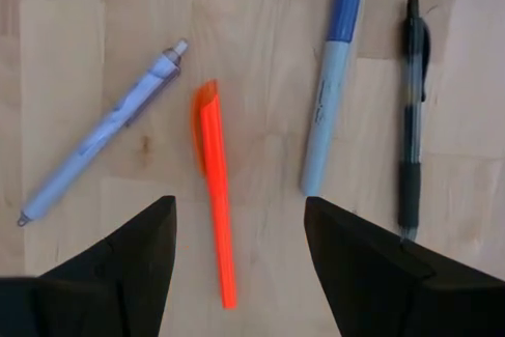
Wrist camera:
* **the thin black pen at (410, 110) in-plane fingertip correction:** Right: 105 mm / up: 11 mm
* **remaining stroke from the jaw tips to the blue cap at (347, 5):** 96 mm
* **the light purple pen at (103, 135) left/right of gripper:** Left
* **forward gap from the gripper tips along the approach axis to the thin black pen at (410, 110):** 90 mm
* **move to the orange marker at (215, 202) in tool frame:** Left: 6 mm / down: 42 mm / forward: 80 mm
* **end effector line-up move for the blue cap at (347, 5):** Right: 64 mm / up: 66 mm
